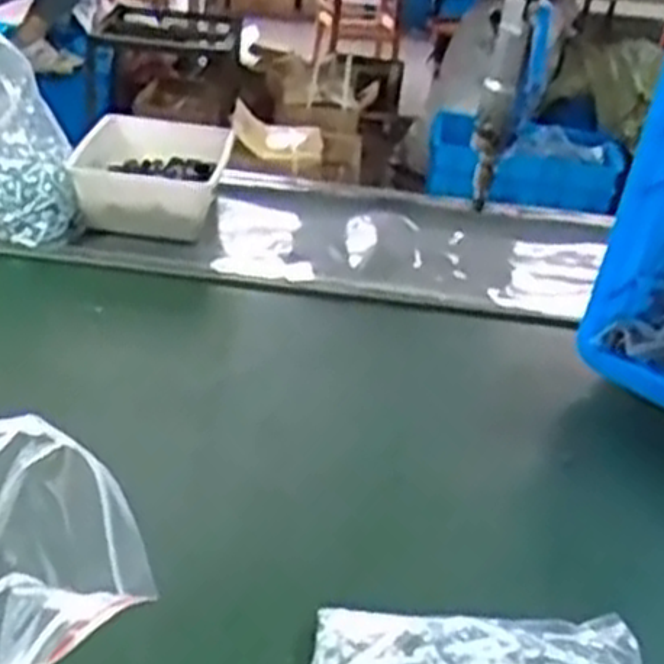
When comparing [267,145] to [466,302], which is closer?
[466,302]

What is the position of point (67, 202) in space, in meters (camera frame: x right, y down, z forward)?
(-0.276, -0.135, 1.111)

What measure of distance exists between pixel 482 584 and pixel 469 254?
0.52 meters

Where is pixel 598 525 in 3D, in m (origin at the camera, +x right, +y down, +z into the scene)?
(0.200, 0.145, 0.811)

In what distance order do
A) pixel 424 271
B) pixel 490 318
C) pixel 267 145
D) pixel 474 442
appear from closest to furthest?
1. pixel 474 442
2. pixel 490 318
3. pixel 424 271
4. pixel 267 145

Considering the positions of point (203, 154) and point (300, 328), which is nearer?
point (300, 328)

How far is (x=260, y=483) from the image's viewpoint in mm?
827

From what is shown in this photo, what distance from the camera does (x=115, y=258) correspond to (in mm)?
1138

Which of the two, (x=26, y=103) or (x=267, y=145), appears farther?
(x=267, y=145)

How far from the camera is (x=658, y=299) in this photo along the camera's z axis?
3.065 ft

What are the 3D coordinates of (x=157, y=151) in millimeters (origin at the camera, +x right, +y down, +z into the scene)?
(-213, -220, 1300)

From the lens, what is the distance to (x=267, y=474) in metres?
0.83

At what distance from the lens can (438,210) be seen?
1283 mm

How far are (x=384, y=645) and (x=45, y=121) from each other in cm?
74.8

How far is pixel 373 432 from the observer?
2.739 feet

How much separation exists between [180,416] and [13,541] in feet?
1.36

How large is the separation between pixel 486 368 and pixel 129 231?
0.42 metres

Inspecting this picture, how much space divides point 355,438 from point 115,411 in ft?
0.65

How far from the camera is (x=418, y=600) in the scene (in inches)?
30.05

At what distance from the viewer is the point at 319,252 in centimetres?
132.2

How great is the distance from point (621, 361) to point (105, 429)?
1.467 feet

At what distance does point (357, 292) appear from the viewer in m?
1.08

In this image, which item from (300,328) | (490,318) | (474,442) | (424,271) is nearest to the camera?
(474,442)
